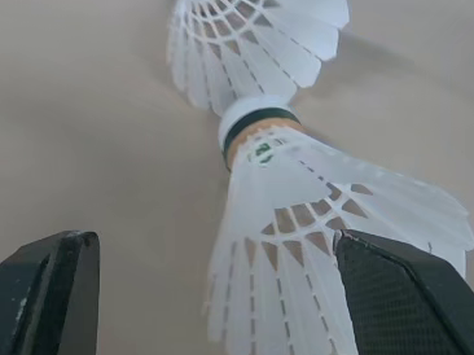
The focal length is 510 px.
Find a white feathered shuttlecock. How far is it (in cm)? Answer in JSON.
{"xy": [259, 17], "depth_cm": 19.9}
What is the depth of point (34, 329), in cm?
6.4
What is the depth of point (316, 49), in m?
0.191
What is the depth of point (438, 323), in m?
0.066
